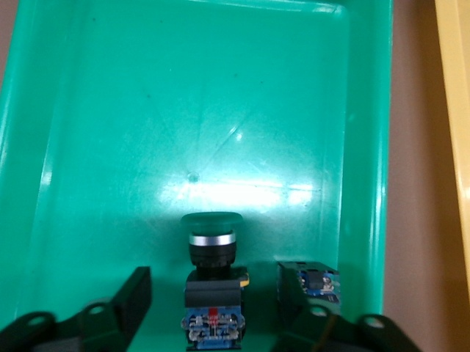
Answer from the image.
hmm, the green tray seen at (150, 111)... left of my hand or right?
left
In camera terms, does the TCP go up or down to point at the green tray seen at (150, 111)?
up
Forward distance along the gripper's pointing direction, fingertips to the green tray seen at (150, 111), in centimetres?
5.5
